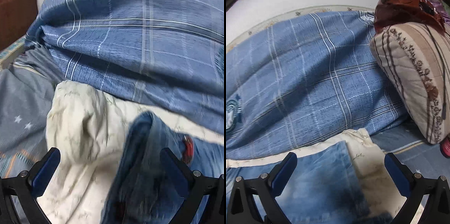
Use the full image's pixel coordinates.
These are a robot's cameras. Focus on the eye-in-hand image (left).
Q1. What is the direct line distance between the blue jeans located at <140, 174> and the red tag located at <188, 148> in inches? Format: JSON
A1. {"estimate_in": 4.1}

Q2. Please determine how far apart the spot at <146, 175> and the spot at <128, 162> are. Answer in inches. Format: JSON
A2. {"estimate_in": 1.4}

Q3. Say how far the spot at <167, 61> is from the spot at <157, 106>. Answer in inches. Format: JSON
A3. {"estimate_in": 4.3}

Q4. Give me the depth of the blue jeans located at <140, 174>. Answer in inches. Format: JSON
A4. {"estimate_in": 6.2}

Q5. For this image, determine the depth of the red tag located at <188, 148>. Answer in inches. Format: JSON
A5. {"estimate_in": 7.0}

Q6. For this photo, is the spot at <157, 106> or the spot at <84, 204> closer to the camera? Format: JSON
A6. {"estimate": "spot at <84, 204>"}

